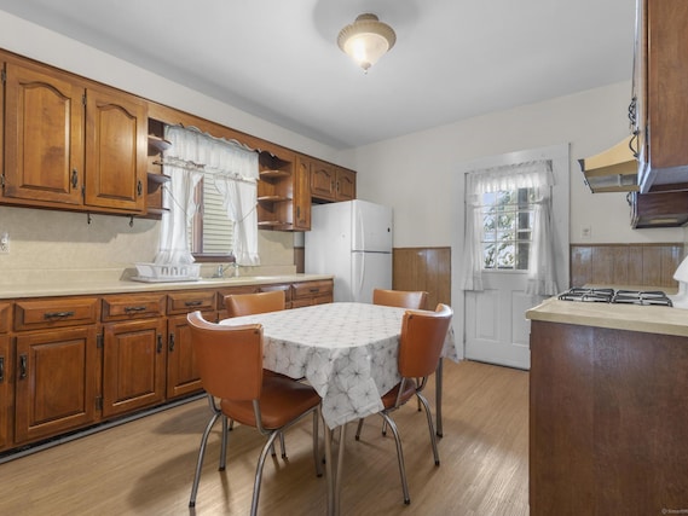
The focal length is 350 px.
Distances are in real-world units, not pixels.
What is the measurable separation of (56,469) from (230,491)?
95cm

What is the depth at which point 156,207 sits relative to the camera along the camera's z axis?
2.82 m

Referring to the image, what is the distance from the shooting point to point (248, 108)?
11.5ft

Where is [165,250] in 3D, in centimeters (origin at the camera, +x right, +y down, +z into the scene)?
(-151, -6, 289)

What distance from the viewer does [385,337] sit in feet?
4.83

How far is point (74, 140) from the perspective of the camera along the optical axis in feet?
7.27

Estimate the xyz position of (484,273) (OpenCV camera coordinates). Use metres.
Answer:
(1.48, 0.17, 3.70)

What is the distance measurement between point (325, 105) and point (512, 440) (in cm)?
324

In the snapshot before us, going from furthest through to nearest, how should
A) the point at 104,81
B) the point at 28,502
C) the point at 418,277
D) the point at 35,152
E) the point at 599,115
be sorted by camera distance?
the point at 418,277, the point at 599,115, the point at 104,81, the point at 35,152, the point at 28,502

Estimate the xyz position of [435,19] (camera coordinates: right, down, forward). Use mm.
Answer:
(592, -1542, 2252)

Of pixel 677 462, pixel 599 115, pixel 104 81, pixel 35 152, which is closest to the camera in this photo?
pixel 677 462

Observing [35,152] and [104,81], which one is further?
[104,81]

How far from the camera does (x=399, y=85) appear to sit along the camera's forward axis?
3.10 m

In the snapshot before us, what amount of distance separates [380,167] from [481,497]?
3755 mm

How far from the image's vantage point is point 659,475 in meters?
1.07

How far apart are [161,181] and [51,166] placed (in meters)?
0.77

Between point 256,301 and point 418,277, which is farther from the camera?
point 418,277

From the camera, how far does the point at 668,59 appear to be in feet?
3.34

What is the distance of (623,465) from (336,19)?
8.71 feet

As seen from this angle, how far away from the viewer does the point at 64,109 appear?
217cm

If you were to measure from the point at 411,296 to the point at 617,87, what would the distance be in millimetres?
2671

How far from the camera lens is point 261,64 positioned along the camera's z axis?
2776 mm

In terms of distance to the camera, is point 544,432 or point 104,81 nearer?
point 544,432
